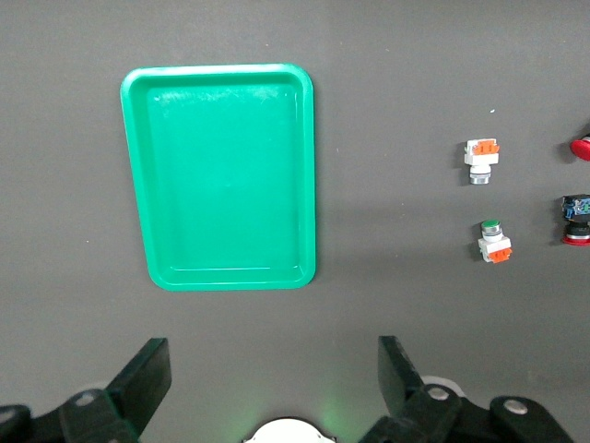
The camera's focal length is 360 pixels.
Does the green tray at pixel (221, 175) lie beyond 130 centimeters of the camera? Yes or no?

no

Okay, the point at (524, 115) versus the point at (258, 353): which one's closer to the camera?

the point at (524, 115)

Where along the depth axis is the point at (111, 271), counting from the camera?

59.3 centimeters

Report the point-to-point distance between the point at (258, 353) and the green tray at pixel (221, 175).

32.2 centimeters

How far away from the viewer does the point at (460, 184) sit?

54.9 centimeters

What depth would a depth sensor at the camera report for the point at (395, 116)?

52.0 centimeters

